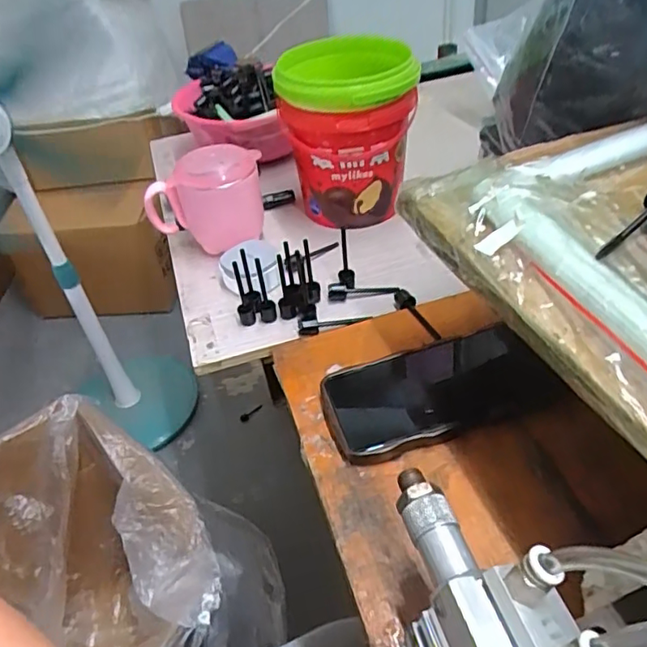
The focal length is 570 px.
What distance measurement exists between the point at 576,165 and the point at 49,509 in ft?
2.70

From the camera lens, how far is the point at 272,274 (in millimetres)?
525

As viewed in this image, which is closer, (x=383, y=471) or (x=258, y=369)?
(x=383, y=471)

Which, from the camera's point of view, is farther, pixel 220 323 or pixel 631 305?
pixel 220 323

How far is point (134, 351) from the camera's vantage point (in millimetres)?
1604

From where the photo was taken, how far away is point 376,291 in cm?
51.3

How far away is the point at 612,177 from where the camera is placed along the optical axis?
35.4 centimetres

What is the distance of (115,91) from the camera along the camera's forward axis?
1441 mm

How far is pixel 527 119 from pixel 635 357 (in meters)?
0.30

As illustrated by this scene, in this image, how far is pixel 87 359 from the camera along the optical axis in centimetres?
160.7

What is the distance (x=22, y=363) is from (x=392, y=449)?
1518 millimetres

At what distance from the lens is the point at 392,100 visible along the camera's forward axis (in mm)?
512

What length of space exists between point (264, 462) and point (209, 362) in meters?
0.85

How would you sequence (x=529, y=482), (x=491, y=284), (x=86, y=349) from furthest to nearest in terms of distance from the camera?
(x=86, y=349) → (x=529, y=482) → (x=491, y=284)

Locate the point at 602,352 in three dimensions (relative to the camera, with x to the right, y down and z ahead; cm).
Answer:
(12.1, 1.2, 24.7)

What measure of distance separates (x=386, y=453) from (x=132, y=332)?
1.37 meters

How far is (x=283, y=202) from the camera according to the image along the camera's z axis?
2.116 ft

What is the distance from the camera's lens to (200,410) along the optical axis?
1361mm

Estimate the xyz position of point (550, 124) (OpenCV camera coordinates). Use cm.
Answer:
(18.4, -16.1, 46.2)

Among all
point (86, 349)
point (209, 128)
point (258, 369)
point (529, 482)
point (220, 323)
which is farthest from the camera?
point (86, 349)

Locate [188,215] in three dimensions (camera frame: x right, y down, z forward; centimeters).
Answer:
(-13.5, -10.8, 57.1)

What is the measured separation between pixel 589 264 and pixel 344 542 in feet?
0.68
